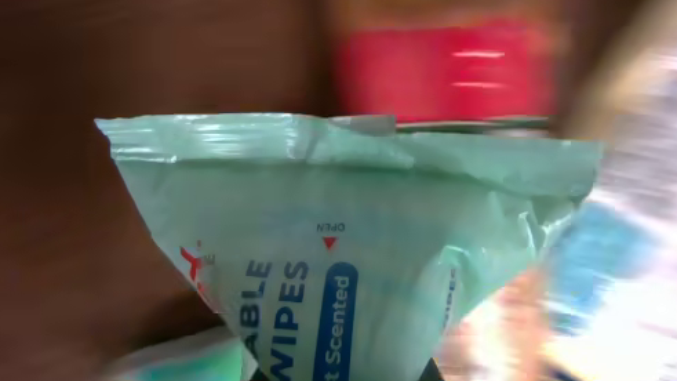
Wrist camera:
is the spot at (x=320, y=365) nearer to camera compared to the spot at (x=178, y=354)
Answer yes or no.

Yes.

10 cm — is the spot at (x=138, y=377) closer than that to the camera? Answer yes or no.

No.

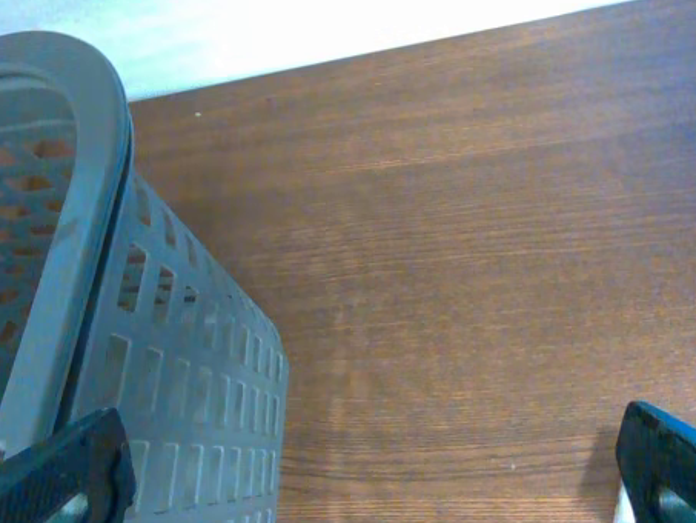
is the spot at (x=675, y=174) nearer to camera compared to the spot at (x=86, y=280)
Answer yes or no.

No.

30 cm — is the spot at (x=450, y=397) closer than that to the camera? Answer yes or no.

No.

